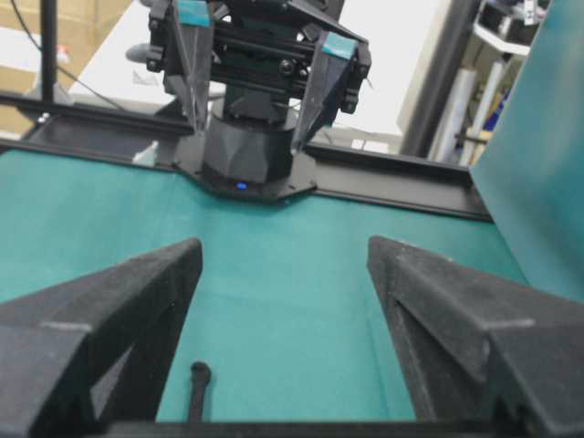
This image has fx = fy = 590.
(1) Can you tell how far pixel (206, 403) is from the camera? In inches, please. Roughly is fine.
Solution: 19 inches
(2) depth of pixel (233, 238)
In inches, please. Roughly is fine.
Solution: 27 inches
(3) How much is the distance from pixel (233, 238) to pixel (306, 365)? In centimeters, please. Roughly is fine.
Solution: 20 centimeters
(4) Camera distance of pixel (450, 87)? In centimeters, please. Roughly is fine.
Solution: 274 centimeters
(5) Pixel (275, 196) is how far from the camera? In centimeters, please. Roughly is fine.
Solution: 76 centimeters
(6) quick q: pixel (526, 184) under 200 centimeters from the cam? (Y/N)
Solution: Y
